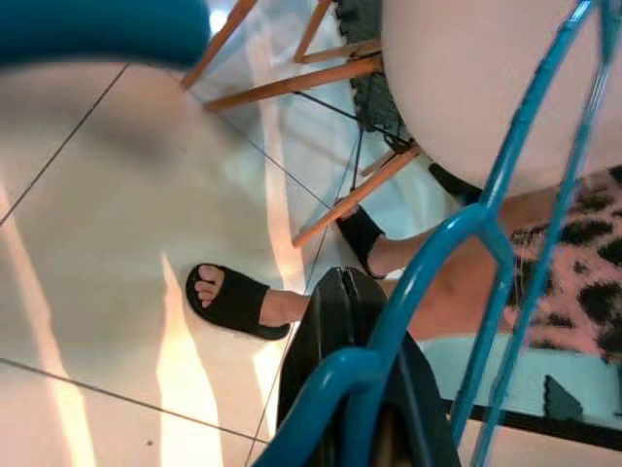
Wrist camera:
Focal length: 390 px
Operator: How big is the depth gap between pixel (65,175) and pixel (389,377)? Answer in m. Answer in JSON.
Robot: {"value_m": 0.547}
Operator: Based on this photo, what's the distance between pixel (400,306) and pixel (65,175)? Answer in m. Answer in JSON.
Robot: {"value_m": 0.682}
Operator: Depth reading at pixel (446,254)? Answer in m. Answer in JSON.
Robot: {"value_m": 0.075}
